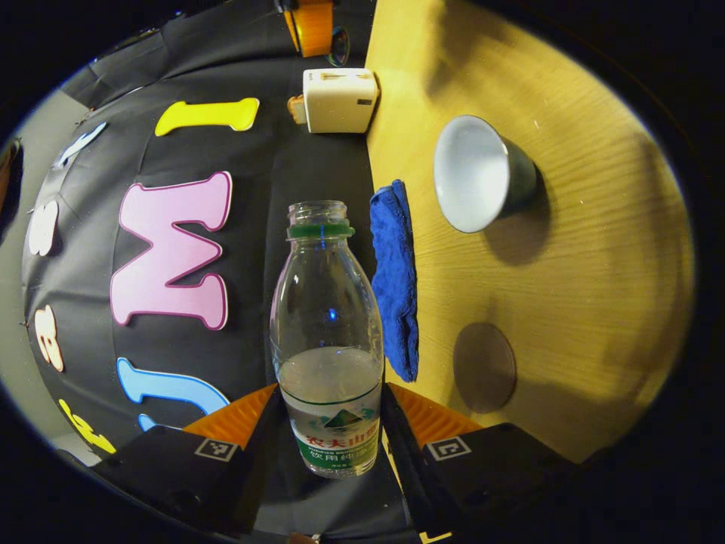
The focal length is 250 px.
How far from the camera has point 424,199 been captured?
30.5 cm

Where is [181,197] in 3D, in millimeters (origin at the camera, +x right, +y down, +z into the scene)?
(-375, -185, 384)

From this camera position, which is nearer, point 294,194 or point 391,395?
point 391,395

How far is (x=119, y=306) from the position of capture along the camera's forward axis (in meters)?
0.316

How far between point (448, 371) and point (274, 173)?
51.2 centimetres

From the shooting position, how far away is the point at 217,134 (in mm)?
420

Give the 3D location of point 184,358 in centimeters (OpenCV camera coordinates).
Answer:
(-34.3, 19.7, 35.3)

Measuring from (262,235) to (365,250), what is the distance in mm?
212

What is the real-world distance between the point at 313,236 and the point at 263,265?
363 millimetres

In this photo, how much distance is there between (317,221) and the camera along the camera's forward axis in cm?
10.8

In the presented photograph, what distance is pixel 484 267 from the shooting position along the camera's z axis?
19.2 cm

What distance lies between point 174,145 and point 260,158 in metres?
0.254

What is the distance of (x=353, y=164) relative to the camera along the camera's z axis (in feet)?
1.669

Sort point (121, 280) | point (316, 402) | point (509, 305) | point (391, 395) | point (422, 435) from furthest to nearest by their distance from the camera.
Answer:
point (121, 280) → point (509, 305) → point (391, 395) → point (316, 402) → point (422, 435)

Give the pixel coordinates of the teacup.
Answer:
(479, 174)

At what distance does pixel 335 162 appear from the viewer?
0.498m

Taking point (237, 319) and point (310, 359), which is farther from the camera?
point (237, 319)

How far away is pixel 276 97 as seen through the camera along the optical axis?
18.51 inches
